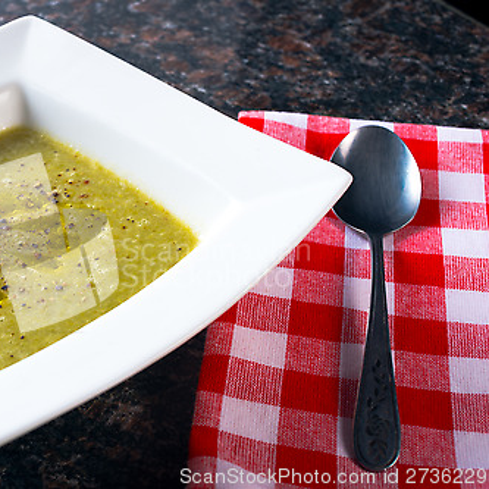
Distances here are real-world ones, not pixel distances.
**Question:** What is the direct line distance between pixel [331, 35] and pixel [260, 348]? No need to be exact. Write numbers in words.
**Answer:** Twenty-nine centimetres.

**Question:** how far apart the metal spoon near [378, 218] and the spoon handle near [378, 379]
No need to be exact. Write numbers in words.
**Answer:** Ten centimetres.

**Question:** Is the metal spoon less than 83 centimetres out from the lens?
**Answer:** Yes.

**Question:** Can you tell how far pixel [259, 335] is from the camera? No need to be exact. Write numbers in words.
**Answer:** Fifty-four centimetres.

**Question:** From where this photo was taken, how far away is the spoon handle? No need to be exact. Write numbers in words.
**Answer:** Fifty-one centimetres.

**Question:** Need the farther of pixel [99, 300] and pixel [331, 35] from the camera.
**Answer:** Pixel [331, 35].

